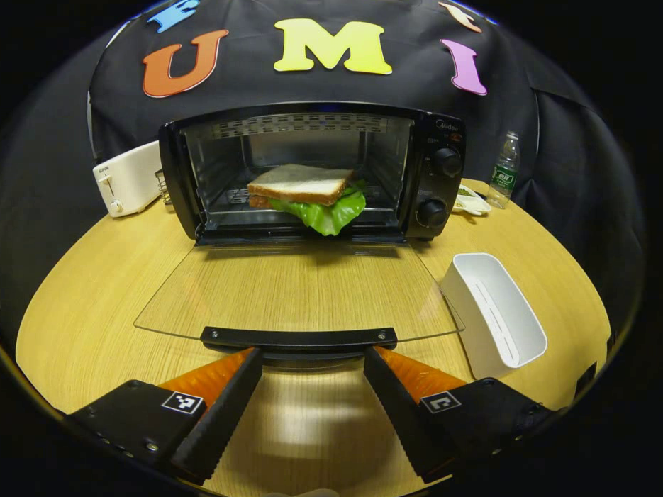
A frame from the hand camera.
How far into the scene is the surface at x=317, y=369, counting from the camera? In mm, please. 156
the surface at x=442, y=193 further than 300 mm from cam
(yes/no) no
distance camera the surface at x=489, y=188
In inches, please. 15.8
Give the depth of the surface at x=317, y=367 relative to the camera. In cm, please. 14.6
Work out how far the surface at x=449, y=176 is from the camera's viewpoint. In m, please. 0.205
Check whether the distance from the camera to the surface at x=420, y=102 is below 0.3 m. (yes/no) no
